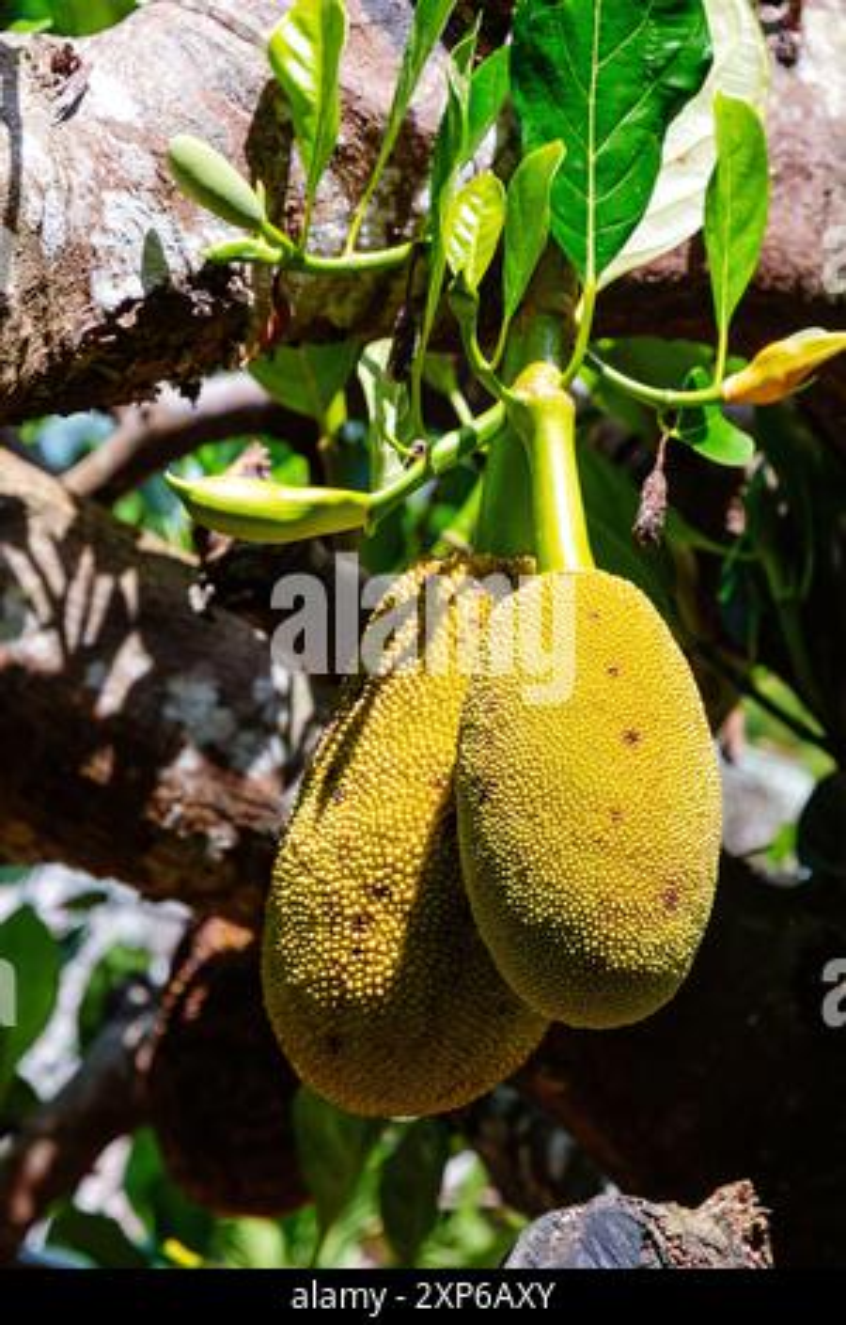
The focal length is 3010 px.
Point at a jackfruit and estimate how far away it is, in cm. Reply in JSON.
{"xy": [393, 883], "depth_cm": 152.0}
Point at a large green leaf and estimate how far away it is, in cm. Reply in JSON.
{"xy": [734, 204], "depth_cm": 160.0}
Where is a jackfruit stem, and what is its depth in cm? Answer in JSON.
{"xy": [551, 469], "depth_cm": 156.8}
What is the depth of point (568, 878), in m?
1.412
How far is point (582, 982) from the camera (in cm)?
142.9
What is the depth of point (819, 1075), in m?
2.040
